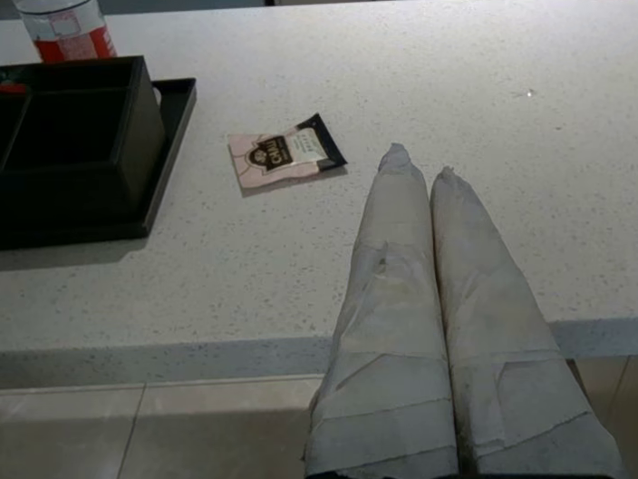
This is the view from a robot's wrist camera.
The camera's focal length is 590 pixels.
Q: Can you tell how far the spot at pixel x=583, y=25 is from the camera?
A: 699 mm
Q: From the camera, how far is the spot at pixel x=310, y=104?
A: 593 mm
Q: What's the distance to the kettle tray @ x=167, y=146 from the camera position?
A: 525 mm
Q: How far is the kettle tray @ x=167, y=146 away from the spot at pixel x=583, y=25?
A: 529 mm
